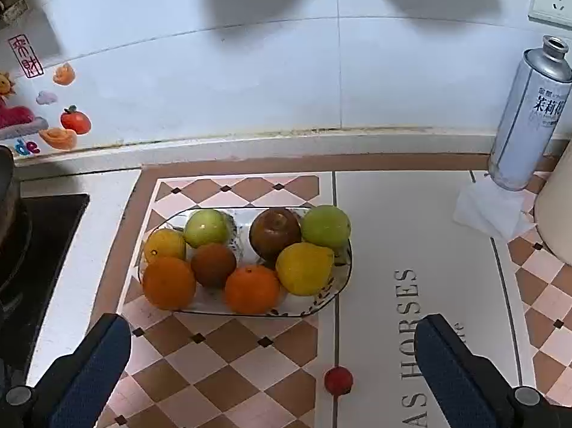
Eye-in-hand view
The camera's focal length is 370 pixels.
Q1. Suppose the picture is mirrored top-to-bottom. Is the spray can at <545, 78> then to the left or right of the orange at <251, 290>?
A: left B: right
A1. B: right

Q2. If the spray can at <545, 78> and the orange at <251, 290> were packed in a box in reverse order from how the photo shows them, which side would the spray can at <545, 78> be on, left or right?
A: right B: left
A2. B: left

